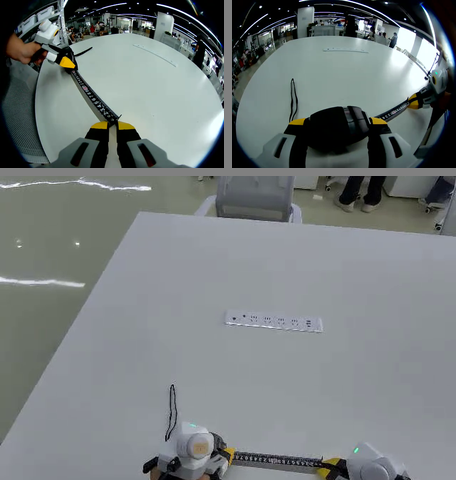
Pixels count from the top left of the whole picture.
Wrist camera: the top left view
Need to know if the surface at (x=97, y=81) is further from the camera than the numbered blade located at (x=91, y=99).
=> Yes
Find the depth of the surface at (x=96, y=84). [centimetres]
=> Roughly 18.8 centimetres
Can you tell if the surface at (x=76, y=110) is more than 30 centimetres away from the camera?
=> No
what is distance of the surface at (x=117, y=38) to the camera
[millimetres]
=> Roughly 526 millimetres
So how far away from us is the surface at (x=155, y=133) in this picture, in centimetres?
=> Roughly 10.6 centimetres
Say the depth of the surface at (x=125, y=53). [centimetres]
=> Roughly 31.4 centimetres
